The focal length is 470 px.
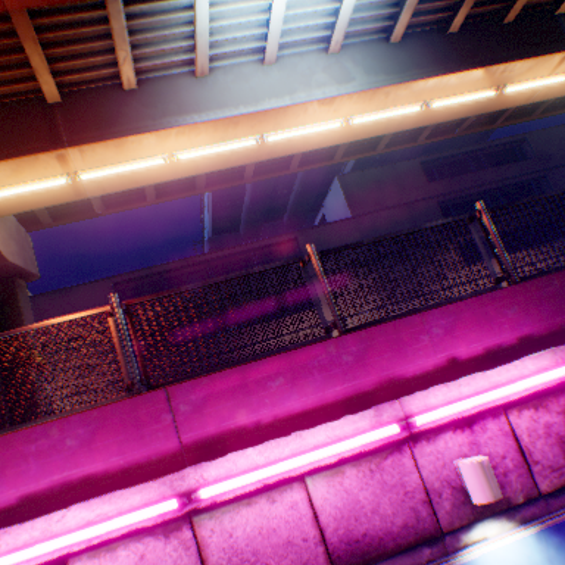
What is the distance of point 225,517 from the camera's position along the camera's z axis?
436cm

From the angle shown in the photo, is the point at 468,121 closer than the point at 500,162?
Yes

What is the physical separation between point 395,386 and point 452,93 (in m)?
11.7

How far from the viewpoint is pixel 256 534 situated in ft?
14.3

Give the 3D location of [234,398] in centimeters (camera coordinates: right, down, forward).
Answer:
(-52, 125, 487)

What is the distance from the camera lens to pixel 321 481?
464cm

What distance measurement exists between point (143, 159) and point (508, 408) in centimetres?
1021

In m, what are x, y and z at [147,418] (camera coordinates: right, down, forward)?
(-1.40, 1.42, 4.65)

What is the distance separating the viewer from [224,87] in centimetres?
1225

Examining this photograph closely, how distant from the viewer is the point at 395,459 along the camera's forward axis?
4.85m

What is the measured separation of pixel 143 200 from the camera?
54.8 feet

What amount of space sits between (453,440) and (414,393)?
70 centimetres

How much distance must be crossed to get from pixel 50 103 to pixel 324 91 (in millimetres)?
6583

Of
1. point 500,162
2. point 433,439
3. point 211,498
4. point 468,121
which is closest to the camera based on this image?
point 211,498

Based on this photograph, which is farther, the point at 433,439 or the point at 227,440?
the point at 433,439

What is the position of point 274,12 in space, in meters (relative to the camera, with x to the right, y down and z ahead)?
(-0.23, -5.86, 11.35)

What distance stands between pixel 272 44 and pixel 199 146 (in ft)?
9.56

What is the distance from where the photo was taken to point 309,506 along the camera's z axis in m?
4.53

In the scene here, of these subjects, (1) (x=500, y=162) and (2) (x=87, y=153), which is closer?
(2) (x=87, y=153)

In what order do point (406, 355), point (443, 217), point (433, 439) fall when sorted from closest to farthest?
point (433, 439) → point (406, 355) → point (443, 217)

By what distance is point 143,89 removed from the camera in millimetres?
11859

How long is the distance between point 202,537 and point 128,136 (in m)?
9.57

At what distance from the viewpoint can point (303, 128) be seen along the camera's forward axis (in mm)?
13362
